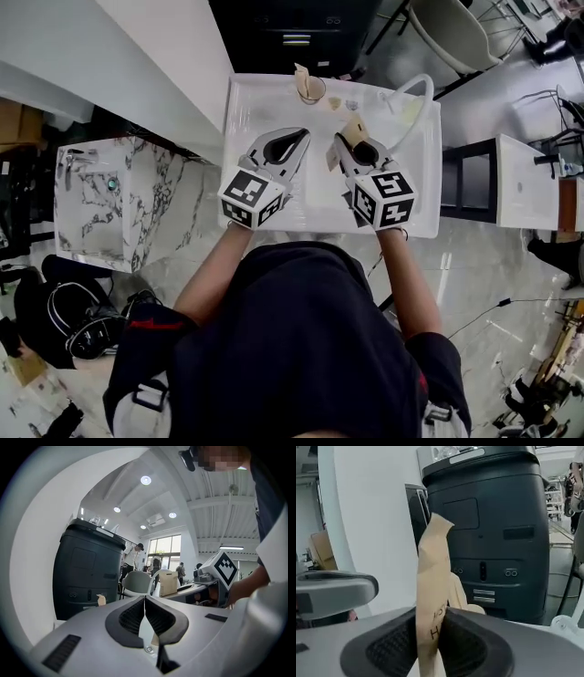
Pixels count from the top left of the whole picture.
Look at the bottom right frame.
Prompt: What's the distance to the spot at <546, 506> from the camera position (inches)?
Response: approx. 16.8 inches

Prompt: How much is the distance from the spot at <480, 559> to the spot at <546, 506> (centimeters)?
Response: approx. 34.9 centimeters

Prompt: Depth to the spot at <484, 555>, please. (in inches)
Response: approx. 21.5 inches

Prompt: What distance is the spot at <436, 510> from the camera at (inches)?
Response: approx. 22.9 inches

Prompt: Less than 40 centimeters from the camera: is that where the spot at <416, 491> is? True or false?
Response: false

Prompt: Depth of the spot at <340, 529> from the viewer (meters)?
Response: approx. 0.283 meters

